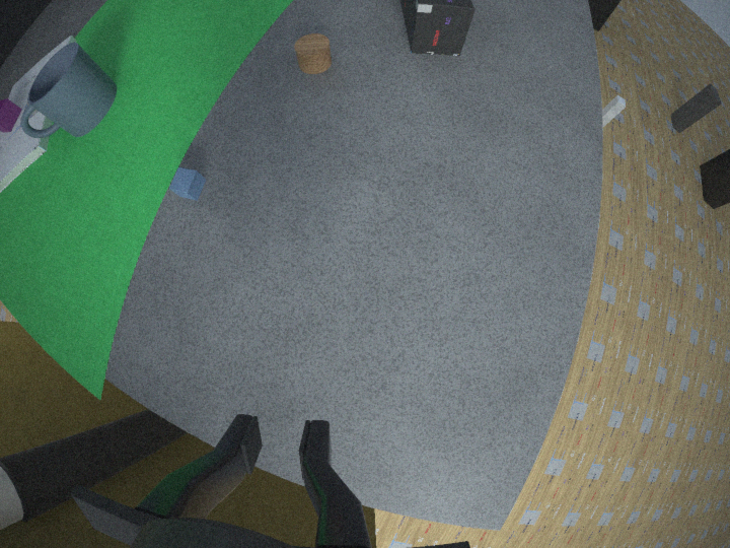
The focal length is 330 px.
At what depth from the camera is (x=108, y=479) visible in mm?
350

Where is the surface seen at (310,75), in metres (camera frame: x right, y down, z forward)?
(-0.046, -0.170, 0.242)

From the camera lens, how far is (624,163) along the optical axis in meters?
1.14

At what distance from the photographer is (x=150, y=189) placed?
0.23m

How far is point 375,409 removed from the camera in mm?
204

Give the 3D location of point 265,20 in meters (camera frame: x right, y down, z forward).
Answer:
(-0.103, -0.260, 0.254)

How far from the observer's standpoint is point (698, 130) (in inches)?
47.14

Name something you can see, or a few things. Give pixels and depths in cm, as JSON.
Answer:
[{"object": "cube", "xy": [188, 184], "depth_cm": 20.9}, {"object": "book", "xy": [25, 143], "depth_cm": 22.6}, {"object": "mug", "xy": [71, 94], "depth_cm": 18.8}, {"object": "cylinder", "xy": [313, 53], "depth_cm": 21.9}]

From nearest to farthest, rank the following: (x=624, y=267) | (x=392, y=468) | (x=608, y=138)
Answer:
(x=392, y=468)
(x=624, y=267)
(x=608, y=138)

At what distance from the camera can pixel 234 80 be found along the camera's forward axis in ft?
0.80

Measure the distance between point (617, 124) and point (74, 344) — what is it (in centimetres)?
198.7

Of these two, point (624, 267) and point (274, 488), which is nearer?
point (274, 488)

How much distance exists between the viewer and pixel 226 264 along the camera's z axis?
8.61 inches

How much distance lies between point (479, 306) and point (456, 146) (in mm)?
122

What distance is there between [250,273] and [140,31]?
370 mm

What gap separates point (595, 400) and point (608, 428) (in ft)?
0.56

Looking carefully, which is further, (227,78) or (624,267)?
(624,267)

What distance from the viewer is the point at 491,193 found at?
225 millimetres
